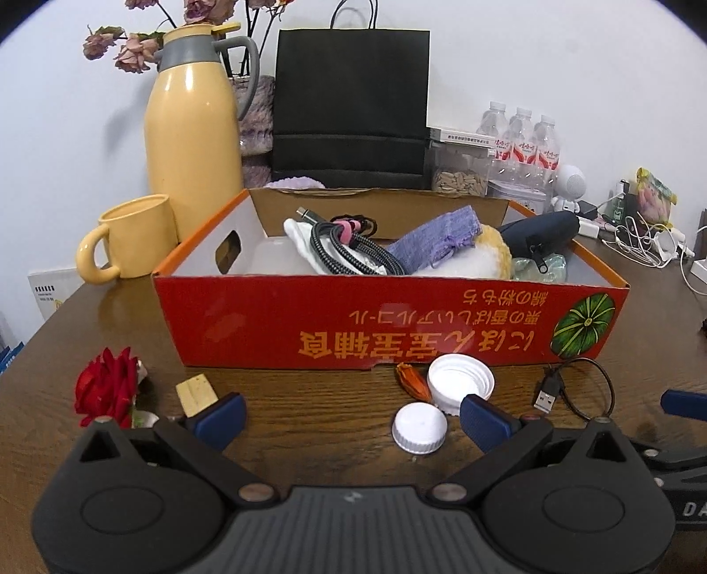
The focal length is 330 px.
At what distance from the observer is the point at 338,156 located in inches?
19.82

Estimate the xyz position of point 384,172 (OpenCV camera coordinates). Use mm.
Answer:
(50, -247, 516)

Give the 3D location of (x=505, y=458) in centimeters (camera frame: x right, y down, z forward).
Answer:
(3.8, 3.5, 7.2)

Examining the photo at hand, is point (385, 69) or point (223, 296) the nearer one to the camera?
point (223, 296)

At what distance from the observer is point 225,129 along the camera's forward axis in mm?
356

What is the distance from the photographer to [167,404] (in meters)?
0.182

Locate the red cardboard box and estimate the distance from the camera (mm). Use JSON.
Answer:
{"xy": [389, 318], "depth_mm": 186}

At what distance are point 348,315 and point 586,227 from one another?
604 mm

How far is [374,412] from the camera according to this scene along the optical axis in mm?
186

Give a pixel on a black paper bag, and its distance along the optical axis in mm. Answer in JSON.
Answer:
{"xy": [351, 105], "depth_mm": 456}

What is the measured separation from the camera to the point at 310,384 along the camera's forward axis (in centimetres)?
20.2

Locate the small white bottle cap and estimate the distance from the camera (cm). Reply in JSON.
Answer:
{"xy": [419, 427], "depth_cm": 16.5}

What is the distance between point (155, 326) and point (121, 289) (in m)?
0.111

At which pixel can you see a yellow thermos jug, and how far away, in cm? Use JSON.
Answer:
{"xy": [191, 128], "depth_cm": 32.4}

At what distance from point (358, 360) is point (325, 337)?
0.092 feet

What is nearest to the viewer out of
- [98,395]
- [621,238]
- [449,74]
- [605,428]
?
[605,428]

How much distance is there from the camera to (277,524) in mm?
51

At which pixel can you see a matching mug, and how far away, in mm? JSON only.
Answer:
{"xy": [132, 238], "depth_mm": 297}

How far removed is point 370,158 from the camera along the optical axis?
1.653 ft

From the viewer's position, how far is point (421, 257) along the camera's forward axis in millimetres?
236

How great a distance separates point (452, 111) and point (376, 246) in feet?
1.558

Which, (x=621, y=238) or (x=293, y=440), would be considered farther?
(x=621, y=238)

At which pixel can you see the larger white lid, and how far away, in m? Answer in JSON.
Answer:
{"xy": [459, 383], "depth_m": 0.188}
